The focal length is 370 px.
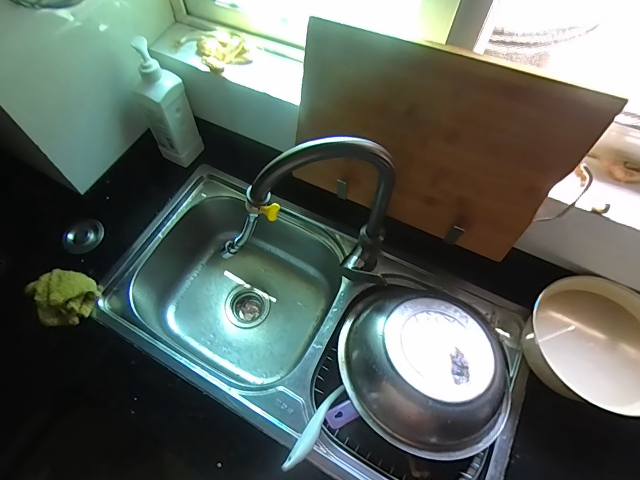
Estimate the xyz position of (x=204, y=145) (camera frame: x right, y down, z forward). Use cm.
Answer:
(-28.1, -22.6, 86.2)

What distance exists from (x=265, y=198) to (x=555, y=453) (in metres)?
0.583

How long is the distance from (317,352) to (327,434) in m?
0.135

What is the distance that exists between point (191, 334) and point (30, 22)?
67.4cm

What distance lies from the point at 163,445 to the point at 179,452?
0.102 feet

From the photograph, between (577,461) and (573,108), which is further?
(577,461)

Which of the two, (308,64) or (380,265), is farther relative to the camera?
(380,265)

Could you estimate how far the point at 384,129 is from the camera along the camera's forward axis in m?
0.572

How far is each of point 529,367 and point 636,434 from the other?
16.7 centimetres

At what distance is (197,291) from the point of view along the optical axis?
919 mm

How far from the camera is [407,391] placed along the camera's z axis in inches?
21.78

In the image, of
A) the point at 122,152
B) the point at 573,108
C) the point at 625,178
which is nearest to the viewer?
the point at 573,108

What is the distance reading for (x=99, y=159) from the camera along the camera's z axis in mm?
741

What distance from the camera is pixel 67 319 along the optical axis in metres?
0.667

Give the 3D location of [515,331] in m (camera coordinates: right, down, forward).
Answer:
(0.345, 0.163, 0.696)

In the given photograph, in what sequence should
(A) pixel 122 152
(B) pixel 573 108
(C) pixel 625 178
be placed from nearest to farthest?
1. (B) pixel 573 108
2. (C) pixel 625 178
3. (A) pixel 122 152

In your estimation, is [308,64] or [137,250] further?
[137,250]

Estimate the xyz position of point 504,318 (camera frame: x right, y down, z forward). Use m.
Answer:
(0.332, 0.143, 0.709)

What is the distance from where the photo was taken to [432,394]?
21.67 inches

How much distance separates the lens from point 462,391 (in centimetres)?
55.9

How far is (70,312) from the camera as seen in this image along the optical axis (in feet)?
2.180

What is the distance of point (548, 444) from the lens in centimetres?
60.3

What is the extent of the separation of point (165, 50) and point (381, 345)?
0.687m
